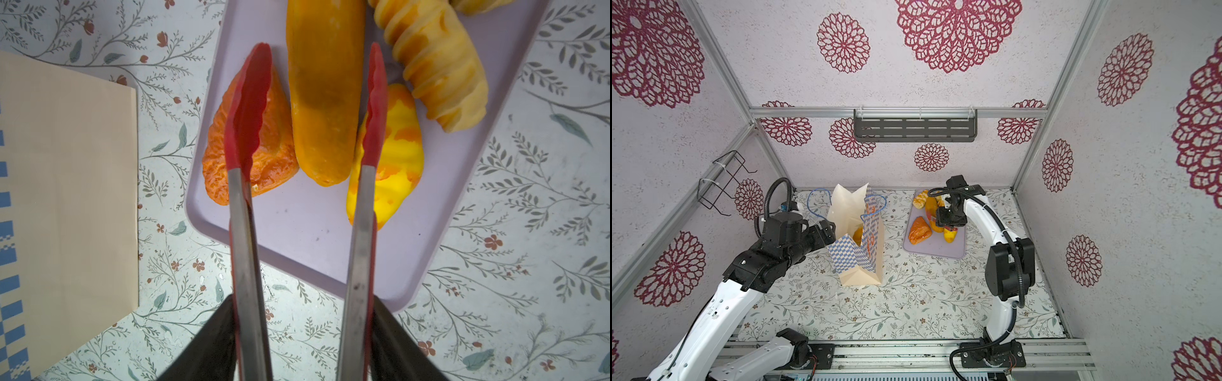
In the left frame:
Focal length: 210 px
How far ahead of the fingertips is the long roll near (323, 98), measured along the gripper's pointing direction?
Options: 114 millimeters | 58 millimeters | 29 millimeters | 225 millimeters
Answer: 114 millimeters
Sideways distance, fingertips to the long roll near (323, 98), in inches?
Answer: Right: 0.7 inches.
